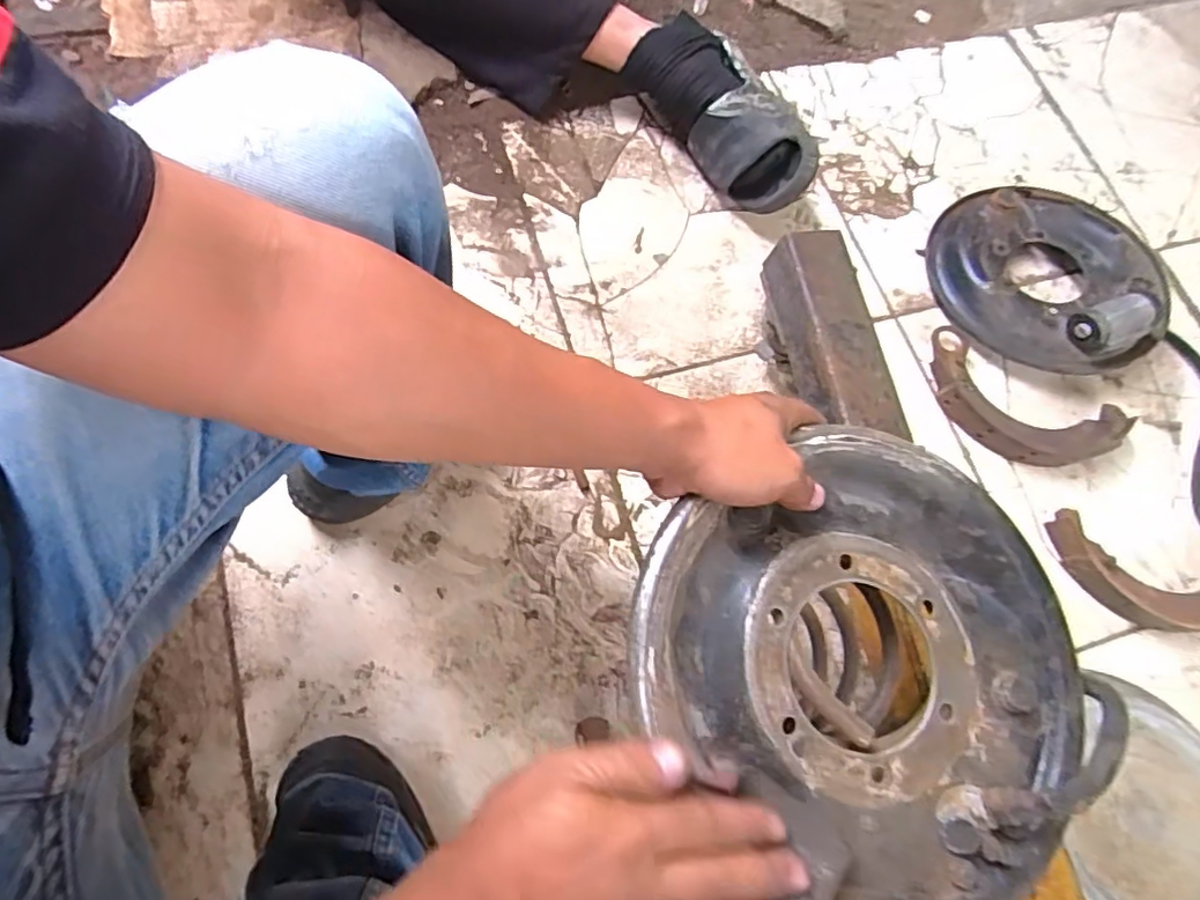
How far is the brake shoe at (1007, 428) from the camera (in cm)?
75.8
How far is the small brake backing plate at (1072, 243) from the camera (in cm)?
80.6
